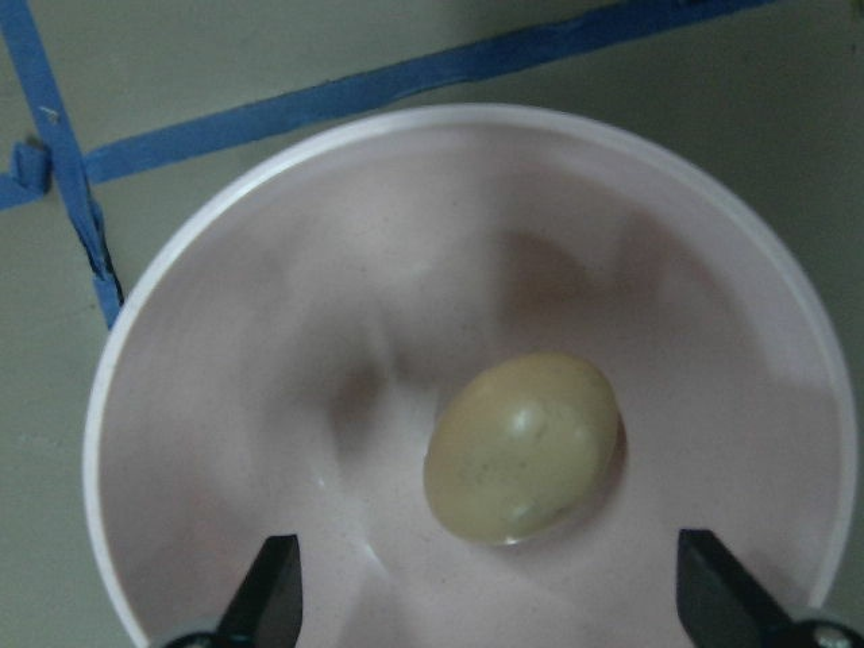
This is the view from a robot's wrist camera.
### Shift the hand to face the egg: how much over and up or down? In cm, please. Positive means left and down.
[-0.9, -3.1]

